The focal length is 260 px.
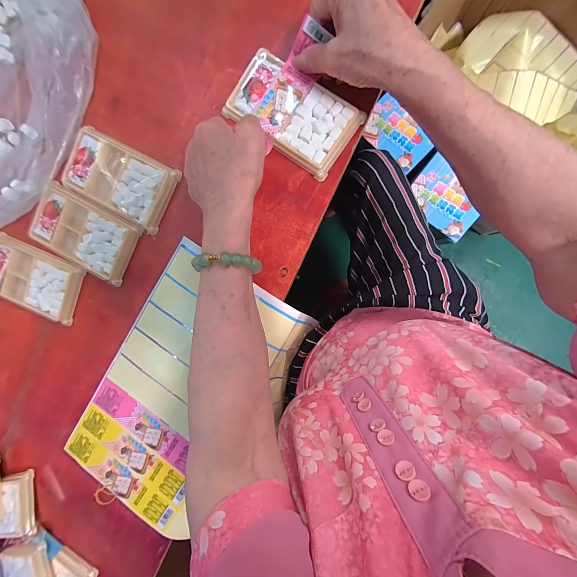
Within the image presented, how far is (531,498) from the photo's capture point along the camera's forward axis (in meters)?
0.14

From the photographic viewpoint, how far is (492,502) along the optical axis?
141 mm

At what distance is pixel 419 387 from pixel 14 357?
51.2 cm

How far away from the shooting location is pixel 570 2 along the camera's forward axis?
1.899 ft

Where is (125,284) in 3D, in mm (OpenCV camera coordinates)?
(-204, -5, 326)

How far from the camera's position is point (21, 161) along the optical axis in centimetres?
32.6

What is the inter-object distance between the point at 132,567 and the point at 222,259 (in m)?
0.44

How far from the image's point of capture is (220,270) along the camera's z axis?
204 mm

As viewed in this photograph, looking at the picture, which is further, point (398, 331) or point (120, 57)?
point (120, 57)

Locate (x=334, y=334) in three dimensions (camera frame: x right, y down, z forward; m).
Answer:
(0.066, 0.066, 0.371)

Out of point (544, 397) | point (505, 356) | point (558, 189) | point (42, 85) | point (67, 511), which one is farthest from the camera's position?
point (67, 511)

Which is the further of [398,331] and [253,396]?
[398,331]

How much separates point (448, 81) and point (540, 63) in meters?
0.77

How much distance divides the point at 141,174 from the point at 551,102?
96.2 cm

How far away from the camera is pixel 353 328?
1.164ft

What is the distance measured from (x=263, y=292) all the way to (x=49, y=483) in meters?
0.42

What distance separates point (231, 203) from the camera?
8.25 inches

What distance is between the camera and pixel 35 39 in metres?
0.30

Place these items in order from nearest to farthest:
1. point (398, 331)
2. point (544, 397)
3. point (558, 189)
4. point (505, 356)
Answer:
1. point (544, 397)
2. point (558, 189)
3. point (505, 356)
4. point (398, 331)

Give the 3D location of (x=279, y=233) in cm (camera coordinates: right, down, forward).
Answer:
(-1.0, -6.2, 29.2)

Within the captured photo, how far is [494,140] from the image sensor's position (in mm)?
201

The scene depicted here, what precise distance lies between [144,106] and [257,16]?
161 mm

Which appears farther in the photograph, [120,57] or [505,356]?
[120,57]
